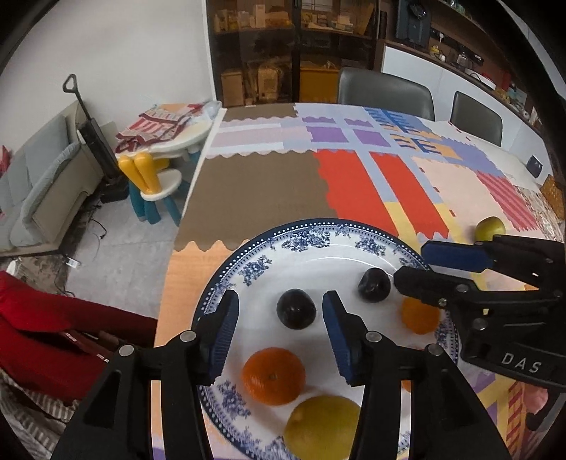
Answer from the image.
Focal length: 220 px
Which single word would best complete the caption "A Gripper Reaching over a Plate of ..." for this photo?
Fruit

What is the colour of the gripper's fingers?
The gripper's fingers are black.

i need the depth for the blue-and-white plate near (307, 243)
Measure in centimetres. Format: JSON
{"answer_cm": 19.5}

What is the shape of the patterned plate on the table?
The plate is round.

